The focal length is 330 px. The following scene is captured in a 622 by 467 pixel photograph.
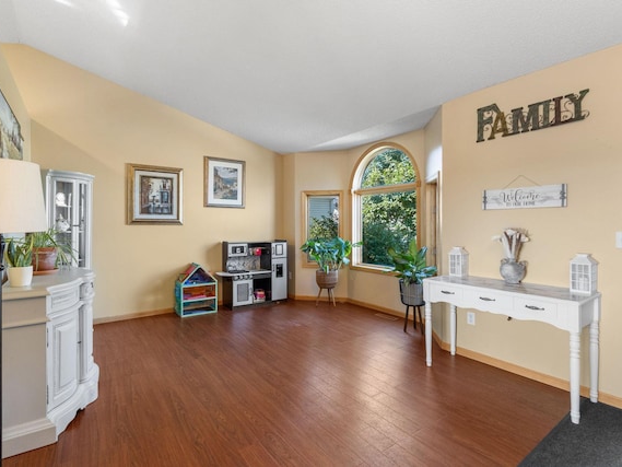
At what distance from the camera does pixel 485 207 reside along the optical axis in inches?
124

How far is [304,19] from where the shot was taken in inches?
105

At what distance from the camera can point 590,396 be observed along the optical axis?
2513 millimetres

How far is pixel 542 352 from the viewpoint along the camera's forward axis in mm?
2810

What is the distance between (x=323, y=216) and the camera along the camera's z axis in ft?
19.0

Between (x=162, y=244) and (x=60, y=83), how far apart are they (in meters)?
2.37

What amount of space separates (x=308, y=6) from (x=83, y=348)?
117 inches

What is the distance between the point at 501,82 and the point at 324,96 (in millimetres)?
1698

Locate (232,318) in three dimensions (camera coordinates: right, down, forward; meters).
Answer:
(-1.09, 1.18, 4.58)

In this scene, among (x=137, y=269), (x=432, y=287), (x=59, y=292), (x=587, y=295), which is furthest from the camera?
(x=137, y=269)

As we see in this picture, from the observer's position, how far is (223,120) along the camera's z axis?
4.98 m

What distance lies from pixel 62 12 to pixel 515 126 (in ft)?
14.4

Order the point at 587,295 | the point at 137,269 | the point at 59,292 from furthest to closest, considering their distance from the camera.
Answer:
the point at 137,269 > the point at 587,295 > the point at 59,292

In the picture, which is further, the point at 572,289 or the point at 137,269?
the point at 137,269

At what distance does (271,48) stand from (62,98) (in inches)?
115

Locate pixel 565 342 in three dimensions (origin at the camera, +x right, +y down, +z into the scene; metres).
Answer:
(1.98, 0.85, 2.69)

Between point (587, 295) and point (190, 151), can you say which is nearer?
point (587, 295)

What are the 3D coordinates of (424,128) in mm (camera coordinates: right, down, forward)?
(1450, -1346, 4349)

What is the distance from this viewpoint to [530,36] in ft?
8.01

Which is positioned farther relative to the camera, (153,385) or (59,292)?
(153,385)

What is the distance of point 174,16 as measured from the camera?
9.73ft

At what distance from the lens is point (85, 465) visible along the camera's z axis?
67.5 inches

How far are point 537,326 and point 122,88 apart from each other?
5515 millimetres
